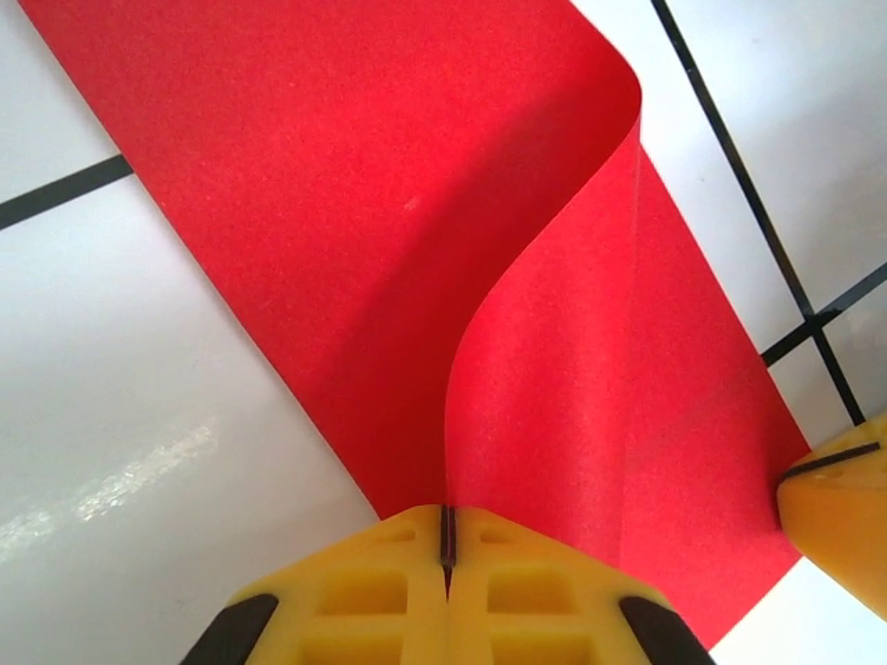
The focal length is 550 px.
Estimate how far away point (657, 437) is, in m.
0.12
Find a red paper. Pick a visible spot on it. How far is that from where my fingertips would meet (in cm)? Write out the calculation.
Where the fingertips would meet: at (449, 535), depth ≈ 9.4 cm
Red paper: at (405, 183), depth ≈ 11.0 cm
Forward = object depth - fingertip depth = 11.0 - 9.4 = 1.6 cm
Right of the fingertips ≈ -0.9 cm
Down from the fingertips ≈ -6.5 cm
Distance = sqrt(forward^2 + right^2 + down^2) = sqrt(1.6^2 + (-0.9)^2 + (-6.5)^2) = 6.8 cm
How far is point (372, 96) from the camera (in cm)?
10.9
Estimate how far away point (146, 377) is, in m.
0.10
